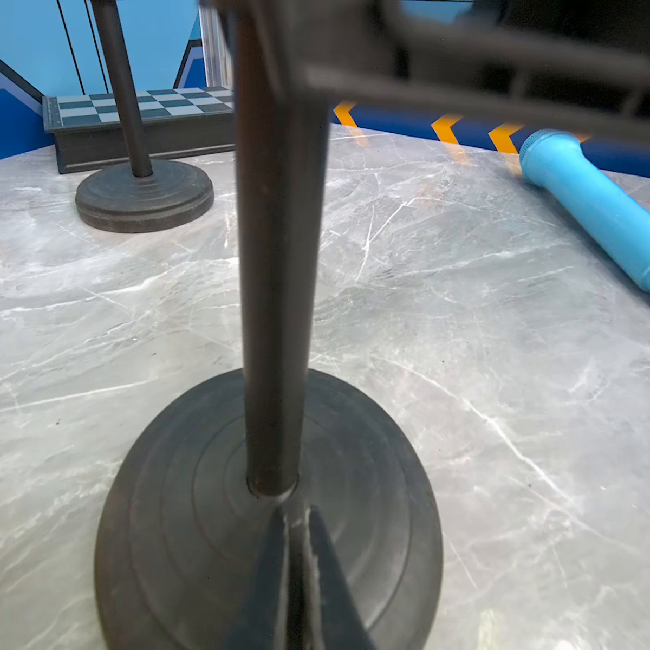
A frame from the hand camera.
Quick one: gripper-relative move to the blue microphone at (616, 219), all three components (cm)? Right by 23 cm; up by 3 cm; forward by 20 cm
Quick one: gripper-relative move to the upright pole at (279, 270), all three components (cm)? Left by 0 cm; up by 7 cm; forward by 0 cm
Quick one: gripper-relative move to the chessboard at (178, 110), all three components (cm)? Left by 13 cm; up by 10 cm; forward by 41 cm
